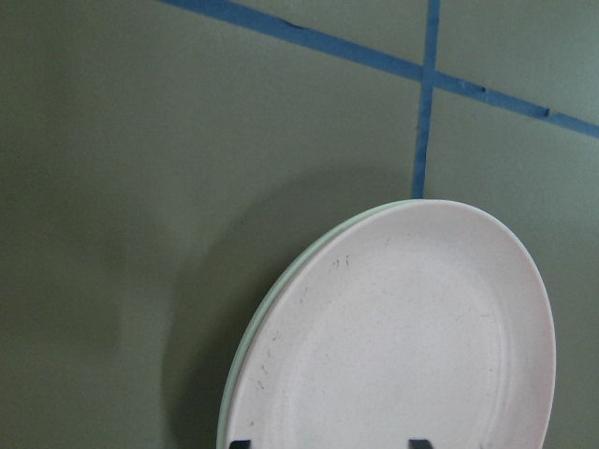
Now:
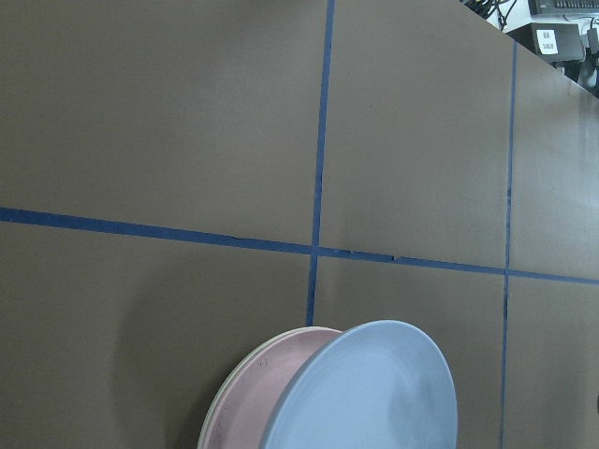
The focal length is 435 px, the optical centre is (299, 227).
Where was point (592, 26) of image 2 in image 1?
out of view
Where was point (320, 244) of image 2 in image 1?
[437, 67]
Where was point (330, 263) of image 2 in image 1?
[452, 104]
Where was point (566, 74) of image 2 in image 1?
out of view
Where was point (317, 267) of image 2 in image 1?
[431, 108]
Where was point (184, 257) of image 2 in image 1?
[188, 44]
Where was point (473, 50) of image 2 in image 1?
out of view
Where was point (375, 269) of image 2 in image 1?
[521, 128]
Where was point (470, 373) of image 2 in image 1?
out of view
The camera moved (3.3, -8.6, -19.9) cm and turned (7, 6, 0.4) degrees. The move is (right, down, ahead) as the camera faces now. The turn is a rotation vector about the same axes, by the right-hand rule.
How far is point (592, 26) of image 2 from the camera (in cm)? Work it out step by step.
Same point in image 1: out of view, so can't triangulate
Depth by eye ≈ 104.9 cm
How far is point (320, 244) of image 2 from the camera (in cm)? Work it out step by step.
Same point in image 1: (437, 67)
Lens distortion: small
Corrected for the turn = (437, 67) rotated by (-7, -6, -0.4) degrees = (383, 128)
Shift in y = 128 - 244 = -116 px
Pixels from centre = 128 - 227 = -99 px
Depth = (focal length * move down - pixels from centre * move ahead) / shift = (435 * (-8.6) - (-99) * (-19.9)) / (-116) = (-3741 - 1970.1) / (-116) = -5711.1 / (-116) = 49.2 cm
